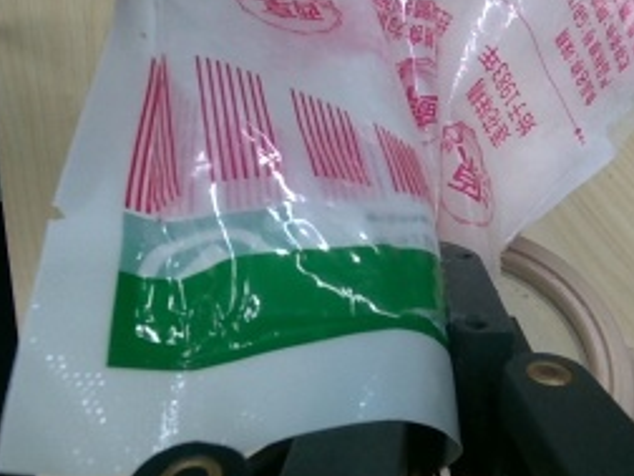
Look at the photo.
Question: How far into the scene is the surface at x=466, y=454, counting from the camera? Reply in plain English.
Answer: I'd estimate 3.1 inches.

Question: What is the direct line distance between the surface at x=567, y=389 and the surface at x=303, y=411? Reply in plain English.
Answer: 1.4 inches or so.

Question: What is the distance between the camera and the surface at x=582, y=255? Reply in plain English.
Answer: 10.1 inches from the camera.

Question: Camera distance of the surface at x=355, y=283? Reply in plain English.
Answer: Close to 3.2 inches.

Question: What distance is there between the surface at x=622, y=424 and the surface at x=355, y=283? Reply in plain English.
Answer: Around 1.6 inches, point to point.

Question: dist the surface at x=371, y=358 to the surface at x=582, y=255? Reply in plain English.
Answer: I get 8.6 inches.

